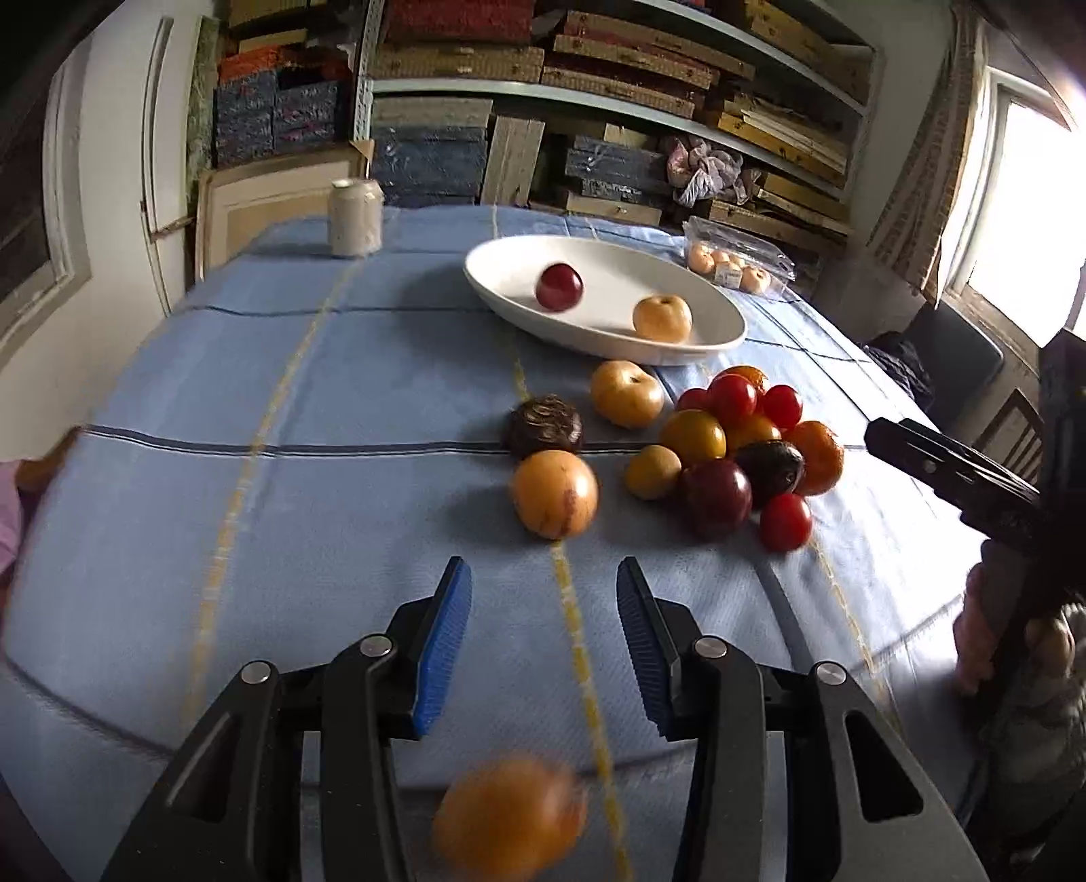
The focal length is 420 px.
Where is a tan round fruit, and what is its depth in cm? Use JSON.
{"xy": [556, 491], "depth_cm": 17.4}
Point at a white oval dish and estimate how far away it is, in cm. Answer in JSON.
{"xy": [503, 271], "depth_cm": 36.8}
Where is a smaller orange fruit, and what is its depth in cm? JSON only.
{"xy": [823, 454], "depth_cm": 21.2}
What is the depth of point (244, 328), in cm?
26.6
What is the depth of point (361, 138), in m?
0.952
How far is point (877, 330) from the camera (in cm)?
122.5
